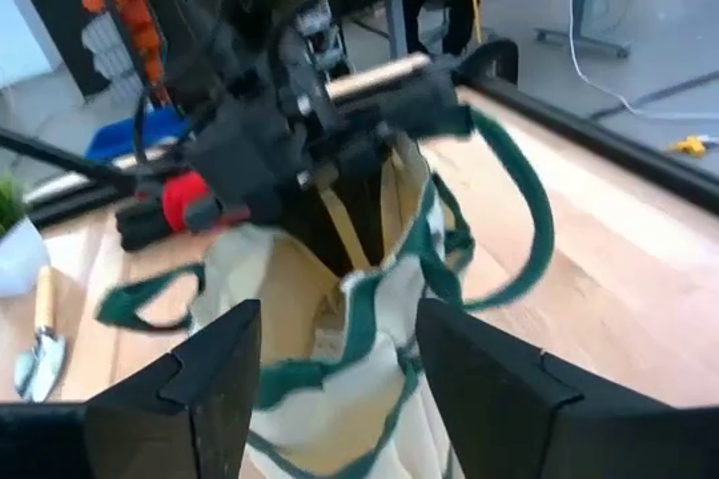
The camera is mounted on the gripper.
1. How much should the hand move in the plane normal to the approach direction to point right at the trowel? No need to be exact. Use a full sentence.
For the TCP to aim directly at the trowel, the required in-plane correction is 24 centimeters left and 18 centimeters down.
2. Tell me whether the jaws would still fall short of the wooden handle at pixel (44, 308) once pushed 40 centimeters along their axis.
No.
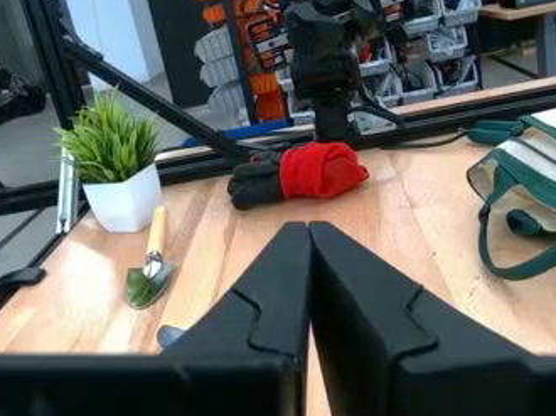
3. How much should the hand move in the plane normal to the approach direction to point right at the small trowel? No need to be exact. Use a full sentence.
For the TCP to aim directly at the small trowel, the required in-plane correction is 11 centimeters left and 23 centimeters down.
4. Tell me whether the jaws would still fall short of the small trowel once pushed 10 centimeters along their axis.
Yes.
